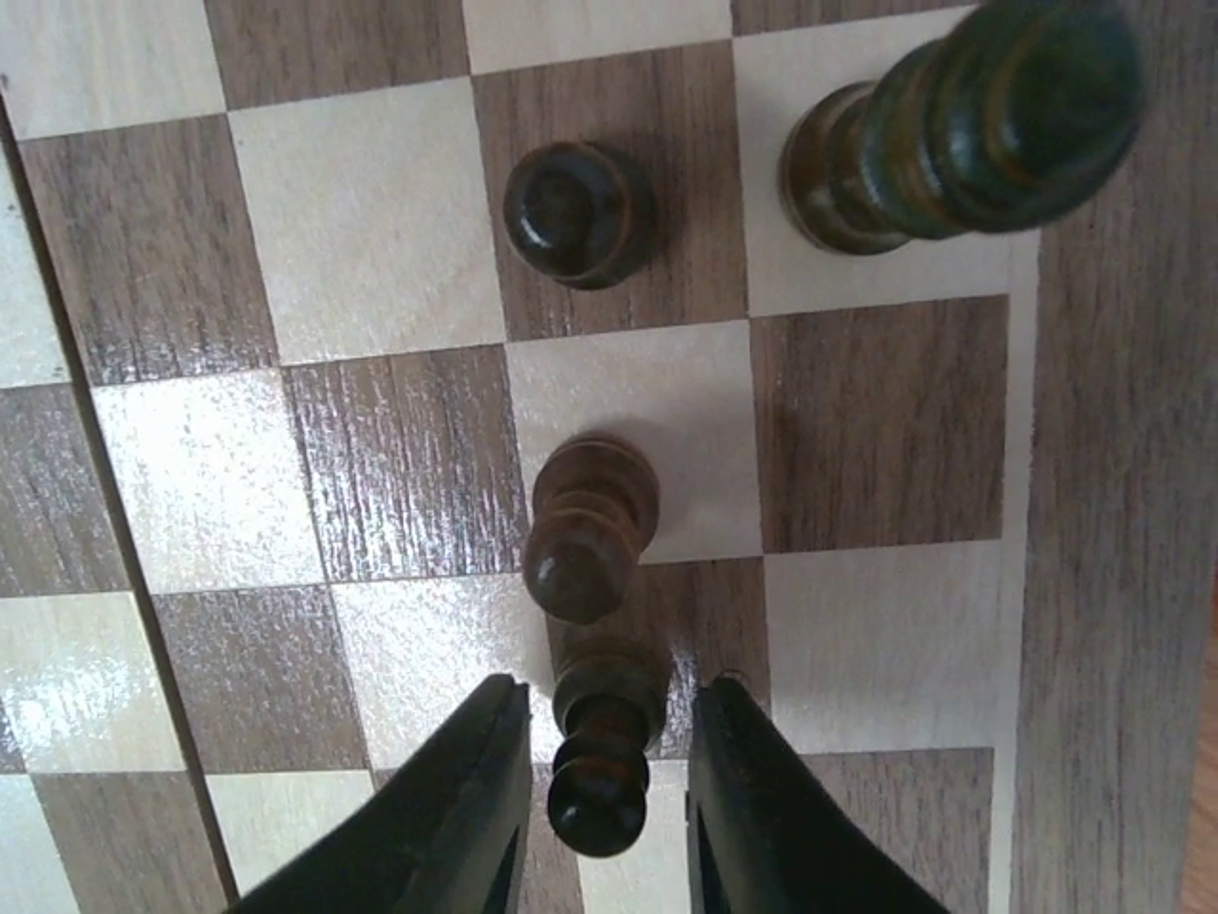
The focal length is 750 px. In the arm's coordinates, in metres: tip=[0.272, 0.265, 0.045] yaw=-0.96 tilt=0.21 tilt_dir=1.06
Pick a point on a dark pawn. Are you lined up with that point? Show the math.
Dark pawn: at (611, 690)
Where the gripper would land: (618, 720)
Gap right in the picture ≈ -0.001 m
Gap up in the picture ≈ 0.003 m
Picture right, in the arm's axes = (cos(yaw), sin(yaw)) = (cos(-0.96), sin(-0.96)) = (0.574, -0.819)
Picture up, in the arm's axes = (-sin(yaw), cos(yaw)) = (0.819, 0.574)
Move = gap right × picture right + gap up × picture up = -0.001 × (0.574, -0.819) + 0.003 × (0.819, 0.574) = (0.002, 0.003) m
Target = tip + move = (0.272, 0.265) + (0.002, 0.003) = (0.274, 0.268) m
Length of the move = √(0.002² + 0.003²) = 0.004 m
Lined up (within 0.02 m)? 0.004 < 0.02, so yes
